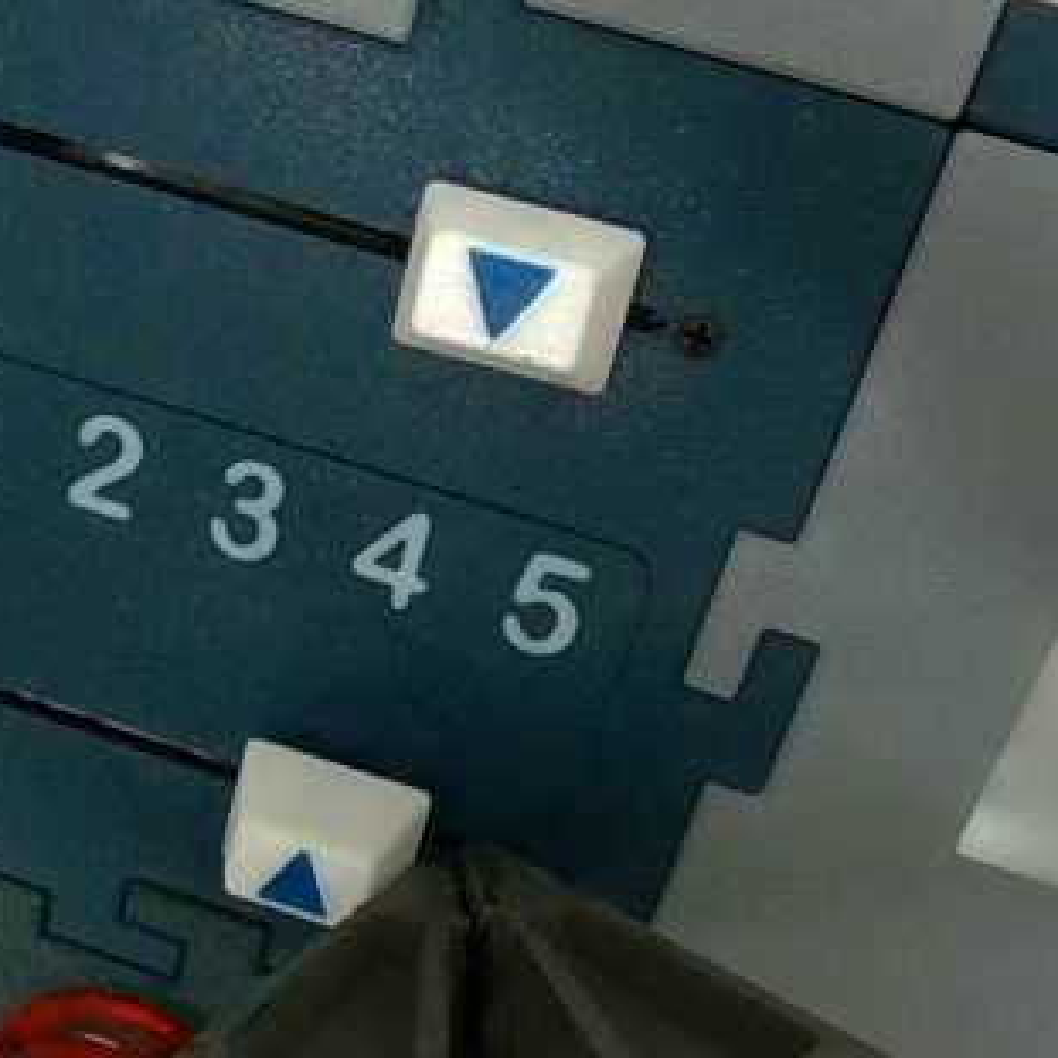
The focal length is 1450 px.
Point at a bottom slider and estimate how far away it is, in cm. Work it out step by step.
Pixel: (328, 828)
Opposite edges: (296, 912), (342, 766)
Span in pixels = sqrt((342 - 296)^2 + (912 - 766)^2) = 153 px
Actual span: about 1.5 cm
Depth = focal length * actual span / span in pixels = 1450 * 1.5 / 153 = 14.2 cm
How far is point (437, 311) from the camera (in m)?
0.12
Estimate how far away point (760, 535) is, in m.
0.13
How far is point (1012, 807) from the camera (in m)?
0.14
